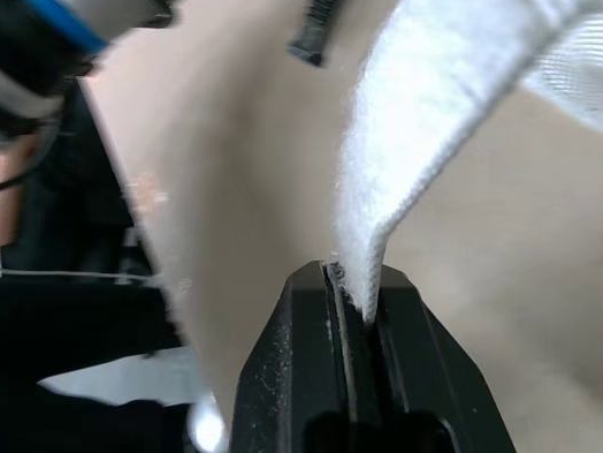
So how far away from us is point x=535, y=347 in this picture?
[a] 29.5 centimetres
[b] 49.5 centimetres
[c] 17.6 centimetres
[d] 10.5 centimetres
d
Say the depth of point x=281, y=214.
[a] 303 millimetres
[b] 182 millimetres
b
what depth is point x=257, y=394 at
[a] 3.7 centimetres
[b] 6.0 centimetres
b
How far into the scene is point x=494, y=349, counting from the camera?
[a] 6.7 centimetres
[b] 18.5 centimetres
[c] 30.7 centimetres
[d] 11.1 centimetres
d
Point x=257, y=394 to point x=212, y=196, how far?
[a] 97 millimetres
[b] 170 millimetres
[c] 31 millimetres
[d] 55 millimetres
b
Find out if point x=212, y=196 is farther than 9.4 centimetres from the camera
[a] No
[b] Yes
b
